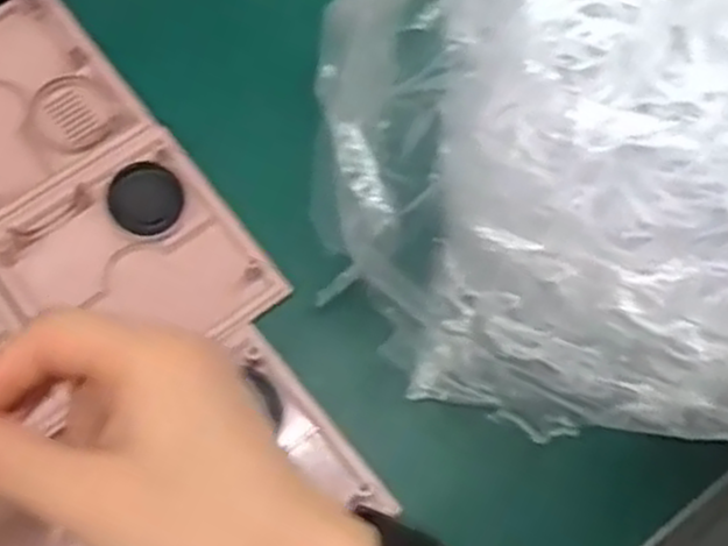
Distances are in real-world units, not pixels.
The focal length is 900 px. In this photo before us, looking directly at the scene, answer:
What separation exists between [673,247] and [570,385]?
0.281 ft

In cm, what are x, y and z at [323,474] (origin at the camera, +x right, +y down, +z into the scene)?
(-1.8, 8.4, 37.7)

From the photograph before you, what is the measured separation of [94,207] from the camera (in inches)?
16.61

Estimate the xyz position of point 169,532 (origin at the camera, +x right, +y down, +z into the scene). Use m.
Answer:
(-0.051, 0.068, 0.233)

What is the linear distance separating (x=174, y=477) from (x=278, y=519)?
0.098ft

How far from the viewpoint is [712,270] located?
0.362 m

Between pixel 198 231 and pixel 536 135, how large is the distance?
0.540 feet

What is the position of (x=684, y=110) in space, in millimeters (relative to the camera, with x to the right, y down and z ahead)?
(117, -60, 349)

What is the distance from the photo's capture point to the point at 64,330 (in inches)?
10.21

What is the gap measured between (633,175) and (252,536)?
207mm

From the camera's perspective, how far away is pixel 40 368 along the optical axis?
26.1cm

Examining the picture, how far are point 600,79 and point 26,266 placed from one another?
0.863 feet

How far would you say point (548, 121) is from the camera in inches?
14.15

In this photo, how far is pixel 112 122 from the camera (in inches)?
17.33

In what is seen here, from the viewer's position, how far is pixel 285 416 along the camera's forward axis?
1.301ft

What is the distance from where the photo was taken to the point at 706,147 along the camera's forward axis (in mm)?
346

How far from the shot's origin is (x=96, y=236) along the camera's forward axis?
0.417 metres
